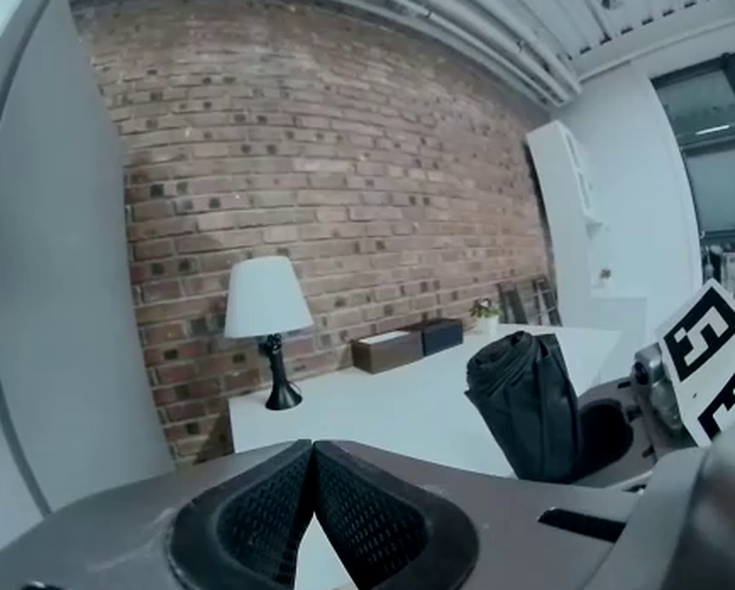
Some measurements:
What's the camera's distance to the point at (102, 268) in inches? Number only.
12.0
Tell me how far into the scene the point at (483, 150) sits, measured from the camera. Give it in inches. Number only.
53.5
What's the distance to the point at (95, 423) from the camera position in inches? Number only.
7.5
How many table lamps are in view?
There is one table lamp.
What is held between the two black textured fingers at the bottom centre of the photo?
Nothing
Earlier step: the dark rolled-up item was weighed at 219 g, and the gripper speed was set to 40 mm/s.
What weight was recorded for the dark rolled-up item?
219 g
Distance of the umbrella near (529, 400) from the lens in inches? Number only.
5.9
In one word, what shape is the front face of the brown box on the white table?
Rectangle
